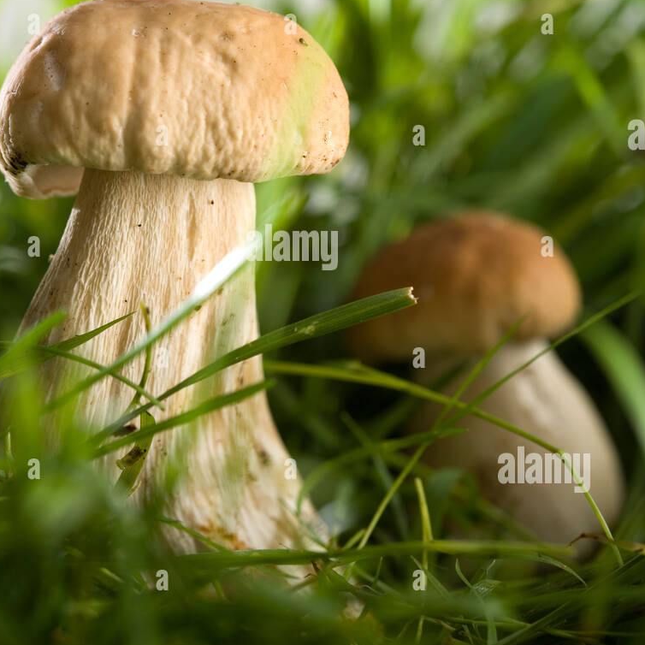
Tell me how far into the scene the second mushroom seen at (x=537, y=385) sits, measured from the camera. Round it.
Approximately 38 cm.

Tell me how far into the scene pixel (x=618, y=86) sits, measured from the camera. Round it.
Approximately 46 cm.

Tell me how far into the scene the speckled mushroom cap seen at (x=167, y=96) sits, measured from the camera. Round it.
Approximately 23 cm.

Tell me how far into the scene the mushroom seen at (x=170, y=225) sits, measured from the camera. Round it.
Approximately 26 cm.

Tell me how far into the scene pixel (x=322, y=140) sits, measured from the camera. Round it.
Approximately 25 cm.

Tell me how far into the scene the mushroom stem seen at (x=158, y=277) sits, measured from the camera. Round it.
Approximately 26 cm.

